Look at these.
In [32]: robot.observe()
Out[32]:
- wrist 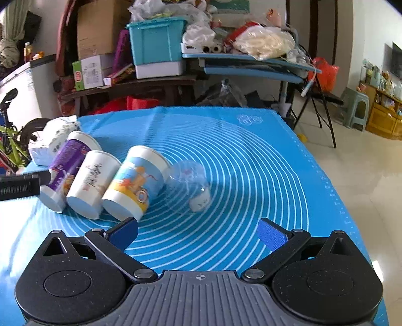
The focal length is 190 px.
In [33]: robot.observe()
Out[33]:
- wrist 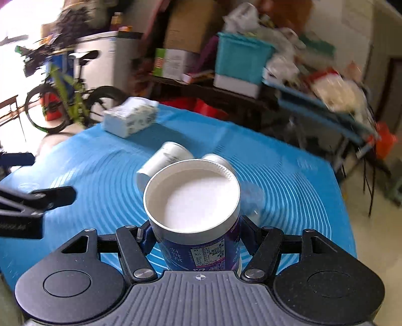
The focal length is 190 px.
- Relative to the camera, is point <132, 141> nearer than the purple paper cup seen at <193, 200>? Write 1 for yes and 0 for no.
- 0
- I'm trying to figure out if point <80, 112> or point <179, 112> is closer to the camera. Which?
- point <179, 112>
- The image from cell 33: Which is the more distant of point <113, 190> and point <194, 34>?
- point <194, 34>
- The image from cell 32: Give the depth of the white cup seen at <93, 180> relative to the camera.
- 200 mm
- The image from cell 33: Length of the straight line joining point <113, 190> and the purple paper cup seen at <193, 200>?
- 215 mm
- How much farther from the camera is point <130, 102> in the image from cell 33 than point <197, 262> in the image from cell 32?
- 223 mm
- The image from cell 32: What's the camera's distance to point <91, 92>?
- 921 mm
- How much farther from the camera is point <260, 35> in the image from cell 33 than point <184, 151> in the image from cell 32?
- 447 mm
